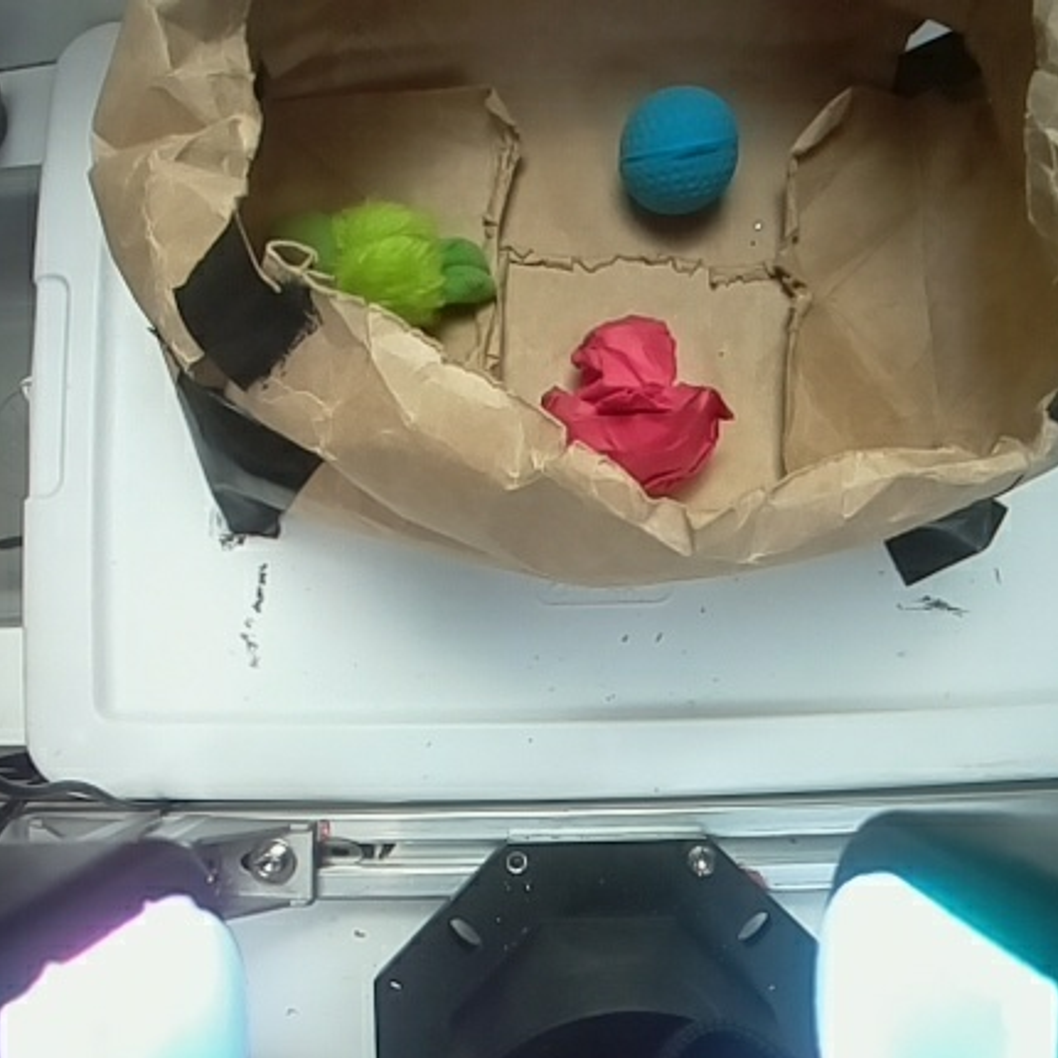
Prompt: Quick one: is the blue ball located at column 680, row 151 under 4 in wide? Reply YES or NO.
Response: YES.

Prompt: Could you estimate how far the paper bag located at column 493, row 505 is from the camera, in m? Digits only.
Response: 0.175

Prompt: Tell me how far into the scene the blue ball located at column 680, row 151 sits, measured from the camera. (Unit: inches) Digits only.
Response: 10.3

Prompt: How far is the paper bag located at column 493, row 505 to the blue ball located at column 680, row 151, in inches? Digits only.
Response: 6.5

